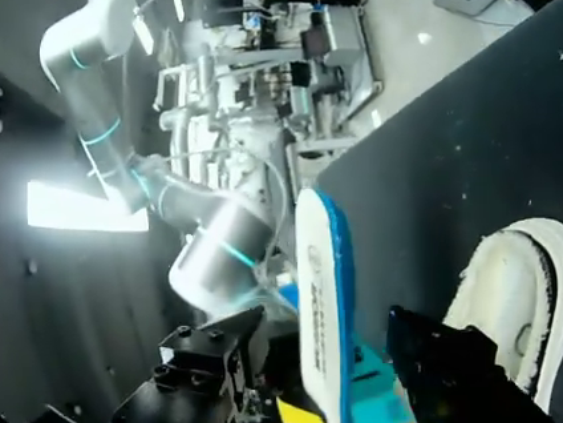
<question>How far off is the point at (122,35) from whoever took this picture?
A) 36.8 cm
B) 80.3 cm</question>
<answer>A)</answer>
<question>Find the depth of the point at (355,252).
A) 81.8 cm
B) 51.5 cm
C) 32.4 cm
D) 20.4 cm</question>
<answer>B)</answer>
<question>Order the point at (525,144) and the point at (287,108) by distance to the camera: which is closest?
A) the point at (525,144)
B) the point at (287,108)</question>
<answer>A)</answer>
